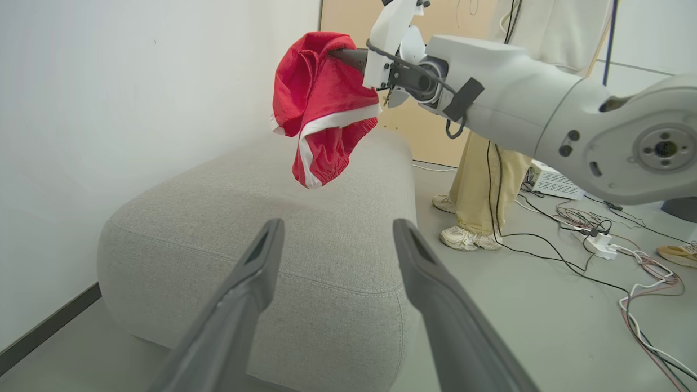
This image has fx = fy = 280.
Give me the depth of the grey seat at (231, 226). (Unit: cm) approximately 42.2 cm
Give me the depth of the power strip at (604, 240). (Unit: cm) approximately 128.6 cm
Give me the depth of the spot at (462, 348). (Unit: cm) approximately 6.0 cm
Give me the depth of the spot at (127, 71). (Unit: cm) approximately 62.5 cm
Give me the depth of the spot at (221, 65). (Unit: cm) approximately 89.4 cm
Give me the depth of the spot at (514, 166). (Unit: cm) approximately 98.3 cm
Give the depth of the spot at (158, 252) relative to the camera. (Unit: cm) approximately 39.9 cm
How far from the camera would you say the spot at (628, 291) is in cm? approximately 101.2 cm
